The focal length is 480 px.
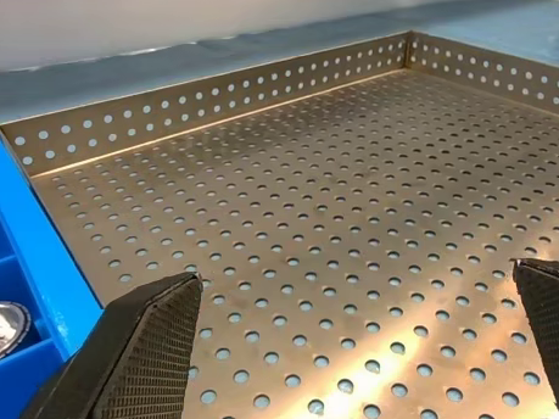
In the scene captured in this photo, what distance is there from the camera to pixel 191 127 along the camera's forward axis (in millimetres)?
431

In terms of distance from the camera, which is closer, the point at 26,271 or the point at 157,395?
the point at 157,395

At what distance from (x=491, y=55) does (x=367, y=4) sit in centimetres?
30.2

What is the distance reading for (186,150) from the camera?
0.401 metres

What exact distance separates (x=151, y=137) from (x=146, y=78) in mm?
120

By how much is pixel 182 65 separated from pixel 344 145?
229mm

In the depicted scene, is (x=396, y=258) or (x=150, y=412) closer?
(x=150, y=412)

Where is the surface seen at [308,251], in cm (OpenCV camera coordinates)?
(1.8, 2.5, 28.5)

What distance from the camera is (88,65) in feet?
1.731

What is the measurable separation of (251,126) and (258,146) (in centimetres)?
4.5

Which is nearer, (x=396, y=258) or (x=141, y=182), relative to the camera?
(x=396, y=258)

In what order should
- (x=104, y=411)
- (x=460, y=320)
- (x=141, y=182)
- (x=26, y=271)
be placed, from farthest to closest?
1. (x=141, y=182)
2. (x=460, y=320)
3. (x=26, y=271)
4. (x=104, y=411)

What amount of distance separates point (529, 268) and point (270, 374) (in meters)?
0.142

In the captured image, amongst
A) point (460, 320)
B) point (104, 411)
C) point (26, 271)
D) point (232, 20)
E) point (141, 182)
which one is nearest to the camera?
point (104, 411)

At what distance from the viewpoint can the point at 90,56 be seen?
1.813 ft

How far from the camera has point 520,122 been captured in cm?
43.8

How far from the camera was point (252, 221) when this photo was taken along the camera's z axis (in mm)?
313

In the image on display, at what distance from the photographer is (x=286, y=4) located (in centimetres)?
65.3

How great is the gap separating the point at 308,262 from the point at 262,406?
9.4cm

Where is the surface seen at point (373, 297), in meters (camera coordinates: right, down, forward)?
(0.050, 0.047, 0.253)

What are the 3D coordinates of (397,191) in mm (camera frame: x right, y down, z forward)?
(84, -12, 338)

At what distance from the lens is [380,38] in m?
0.530

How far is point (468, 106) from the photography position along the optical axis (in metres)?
0.474
